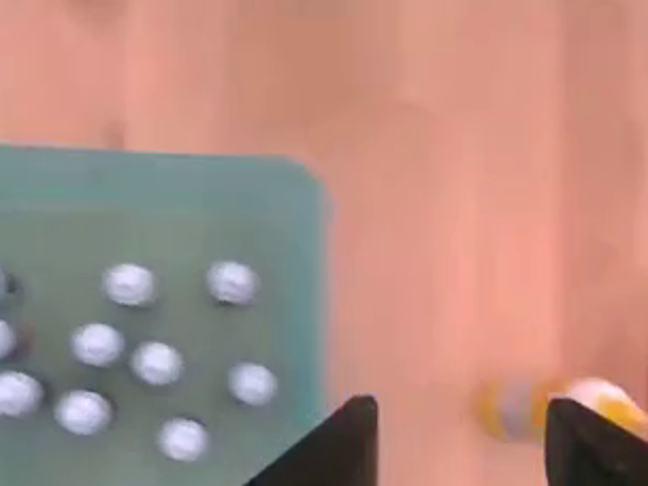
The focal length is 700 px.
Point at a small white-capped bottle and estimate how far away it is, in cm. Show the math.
Position in the image: (99, 342)
Edge pixels: (71, 344), (124, 344)
Apparent span = 124 - 71 = 53 px
True span ≈ 2.1 cm
Depth = focal length · true span / apparent span = 700 · 2.1 / 53 = 27.7 cm
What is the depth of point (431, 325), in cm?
37.2
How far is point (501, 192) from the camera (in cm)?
39.0
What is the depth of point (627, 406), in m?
0.28
